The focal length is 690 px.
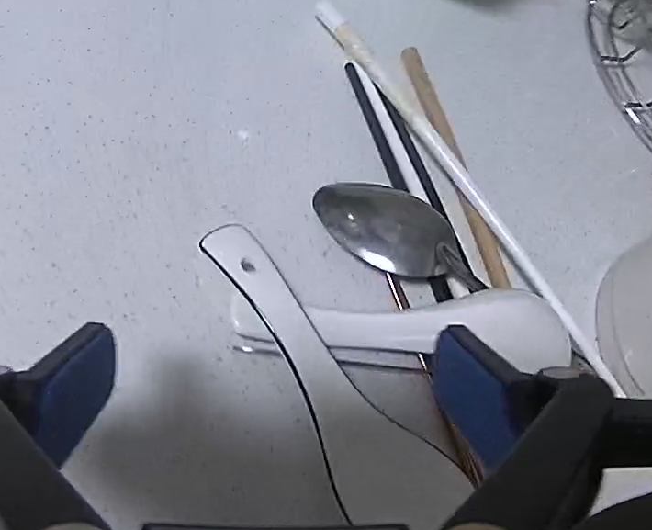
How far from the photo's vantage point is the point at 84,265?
8.82 inches

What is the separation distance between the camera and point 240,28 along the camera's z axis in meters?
0.289

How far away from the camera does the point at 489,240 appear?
291 mm

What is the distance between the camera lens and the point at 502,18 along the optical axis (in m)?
0.363

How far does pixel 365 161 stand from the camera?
0.286 metres

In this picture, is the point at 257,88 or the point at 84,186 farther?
the point at 257,88

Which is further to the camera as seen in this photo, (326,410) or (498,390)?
(326,410)

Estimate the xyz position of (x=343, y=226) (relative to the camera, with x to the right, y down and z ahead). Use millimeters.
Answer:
(7, -15, 265)

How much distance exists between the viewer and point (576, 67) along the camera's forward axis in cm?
37.1

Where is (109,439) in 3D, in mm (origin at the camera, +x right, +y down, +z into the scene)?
(-67, 56, 205)

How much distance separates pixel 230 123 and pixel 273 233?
0.050m

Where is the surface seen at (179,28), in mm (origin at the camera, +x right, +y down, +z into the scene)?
(-62, -100, 277)

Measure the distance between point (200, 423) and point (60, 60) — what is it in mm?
150

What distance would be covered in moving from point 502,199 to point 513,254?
0.094 feet

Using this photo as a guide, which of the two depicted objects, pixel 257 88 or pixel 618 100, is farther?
pixel 618 100

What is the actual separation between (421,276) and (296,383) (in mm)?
67

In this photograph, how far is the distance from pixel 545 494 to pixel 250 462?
0.160 metres

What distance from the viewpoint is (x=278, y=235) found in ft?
0.842

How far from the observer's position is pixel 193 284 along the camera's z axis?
0.237 metres

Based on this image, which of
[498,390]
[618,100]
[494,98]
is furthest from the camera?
[618,100]

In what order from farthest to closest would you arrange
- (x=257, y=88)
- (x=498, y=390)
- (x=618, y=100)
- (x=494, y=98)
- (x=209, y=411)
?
(x=618, y=100) → (x=494, y=98) → (x=257, y=88) → (x=209, y=411) → (x=498, y=390)

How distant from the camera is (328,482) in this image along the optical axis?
226mm

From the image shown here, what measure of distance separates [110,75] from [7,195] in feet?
0.219
